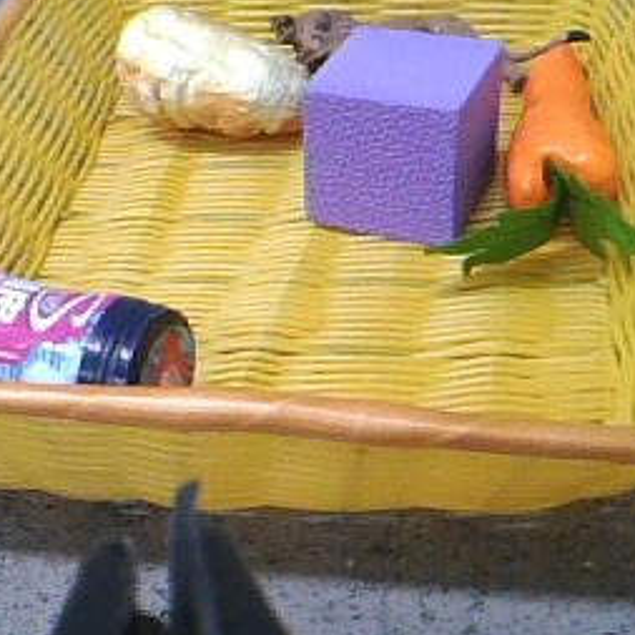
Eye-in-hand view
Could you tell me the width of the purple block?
7.3 centimetres
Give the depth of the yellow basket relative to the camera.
40.9 centimetres
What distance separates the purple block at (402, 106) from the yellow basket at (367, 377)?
10.3 centimetres
